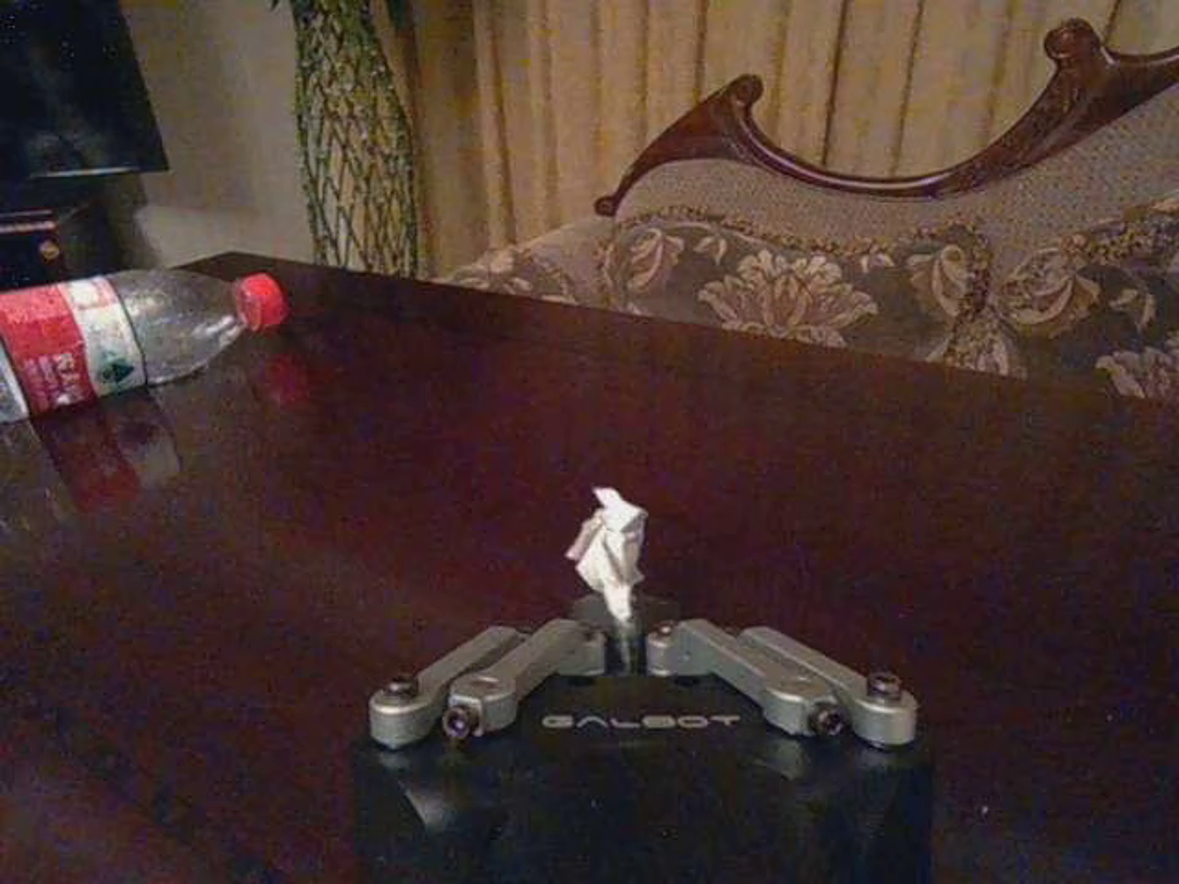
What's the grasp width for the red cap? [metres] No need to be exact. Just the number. 0.03
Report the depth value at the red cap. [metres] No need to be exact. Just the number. 0.45
